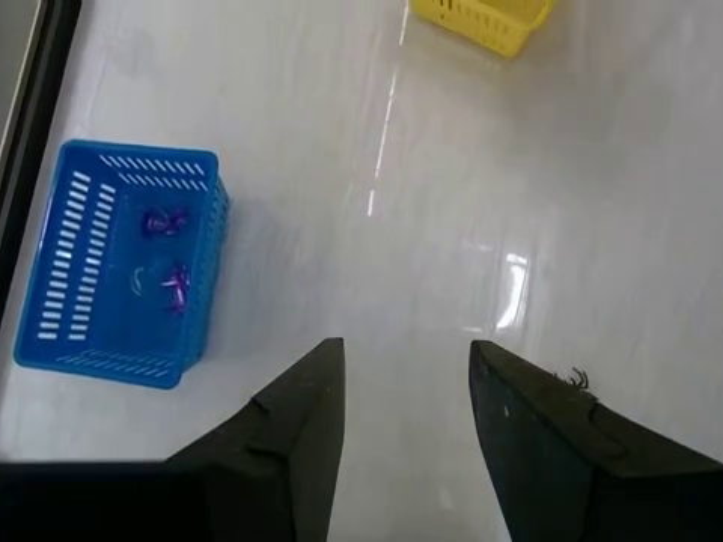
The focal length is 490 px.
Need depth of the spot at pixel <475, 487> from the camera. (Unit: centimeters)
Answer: Roughly 32.0 centimetres.
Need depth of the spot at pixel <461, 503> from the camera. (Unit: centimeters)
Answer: Roughly 31.9 centimetres.
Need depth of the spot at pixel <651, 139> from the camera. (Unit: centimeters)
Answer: Roughly 34.1 centimetres.
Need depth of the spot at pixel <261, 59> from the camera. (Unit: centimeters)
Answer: Roughly 38.4 centimetres.
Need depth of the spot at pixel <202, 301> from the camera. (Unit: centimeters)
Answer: Roughly 32.7 centimetres.
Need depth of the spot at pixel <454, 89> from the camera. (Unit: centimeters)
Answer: Roughly 36.2 centimetres.
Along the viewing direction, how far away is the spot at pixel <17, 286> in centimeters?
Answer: Its depth is about 37.8 centimetres.
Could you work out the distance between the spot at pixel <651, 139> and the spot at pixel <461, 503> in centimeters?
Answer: Roughly 28.4 centimetres in a straight line.
